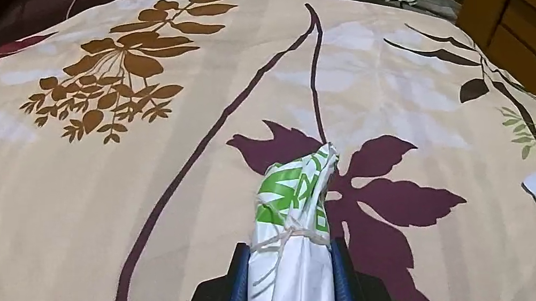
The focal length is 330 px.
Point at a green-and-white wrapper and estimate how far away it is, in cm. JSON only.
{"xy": [291, 291], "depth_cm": 9.4}
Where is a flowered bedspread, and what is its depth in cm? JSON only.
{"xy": [77, 175], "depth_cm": 15.7}
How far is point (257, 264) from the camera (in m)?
0.10
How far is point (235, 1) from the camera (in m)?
0.36
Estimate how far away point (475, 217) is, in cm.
16.3
